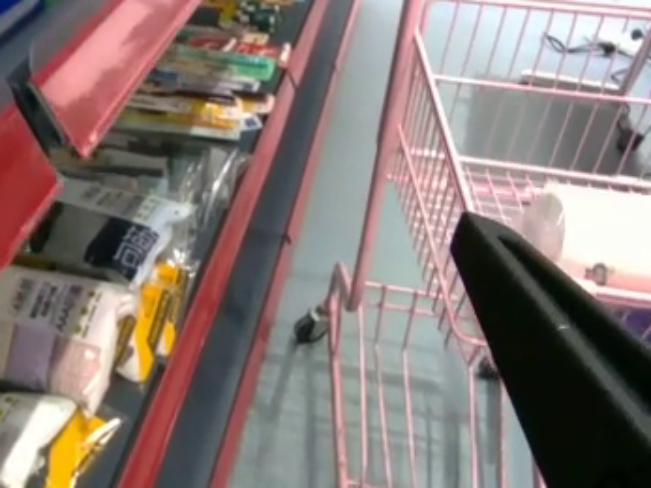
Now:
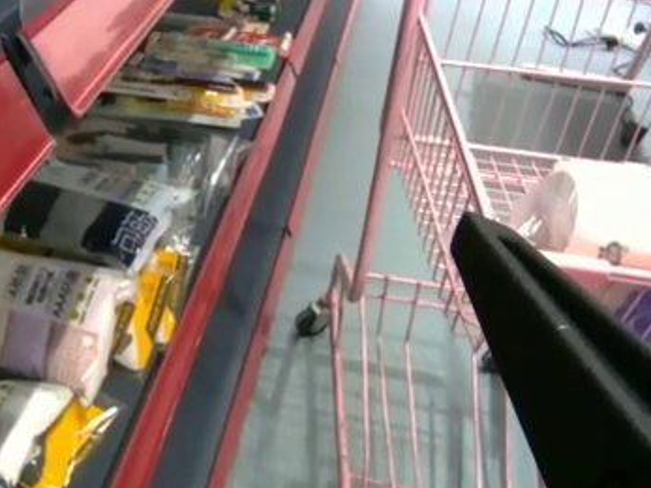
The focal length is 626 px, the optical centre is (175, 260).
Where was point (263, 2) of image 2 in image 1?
[262, 13]
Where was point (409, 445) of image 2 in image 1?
[406, 451]
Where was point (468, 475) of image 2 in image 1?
[464, 481]
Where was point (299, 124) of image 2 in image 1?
[298, 133]
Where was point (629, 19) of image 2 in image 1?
[625, 26]
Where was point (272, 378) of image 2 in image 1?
[272, 384]
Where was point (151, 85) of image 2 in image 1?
[151, 97]
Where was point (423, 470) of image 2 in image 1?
[419, 476]
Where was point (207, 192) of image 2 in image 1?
[207, 205]
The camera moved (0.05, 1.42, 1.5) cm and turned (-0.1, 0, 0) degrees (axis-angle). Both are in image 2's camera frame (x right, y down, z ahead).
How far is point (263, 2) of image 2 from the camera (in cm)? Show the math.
Same point in image 1: (262, 13)
Lens distortion: small
Corrected for the turn = (262, 13) rotated by (0.1, 0, 0) degrees = (262, 12)
Parallax in y = 12 - 2 = 10 px
Pixels from centre = 12 - 260 = -248 px
Depth = (focal length × move down - pixels from centre × move ahead) / parallax = (626 × 1.42 - (-248) × 1.5) / 10 = (888.92 - (-372)) / 10 = 1260.92 / 10 = 126.1 cm
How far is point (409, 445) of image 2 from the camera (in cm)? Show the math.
Same point in image 1: (406, 451)
Lens distortion: small
Corrected for the turn = (406, 451) rotated by (0.1, 0, 0) degrees = (406, 450)
Parallax in y = 450 - 445 = 5 px, too small to triangulate
Estimated depth ≈ 110.7 cm
